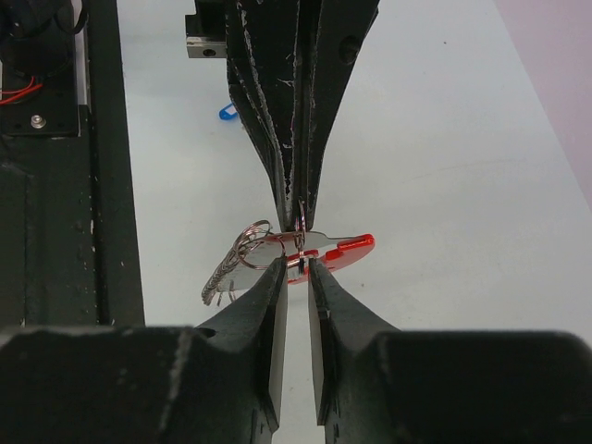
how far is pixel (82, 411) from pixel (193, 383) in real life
About 0.013 m.
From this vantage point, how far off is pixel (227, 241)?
About 0.413 m.
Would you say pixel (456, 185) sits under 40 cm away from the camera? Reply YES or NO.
NO.
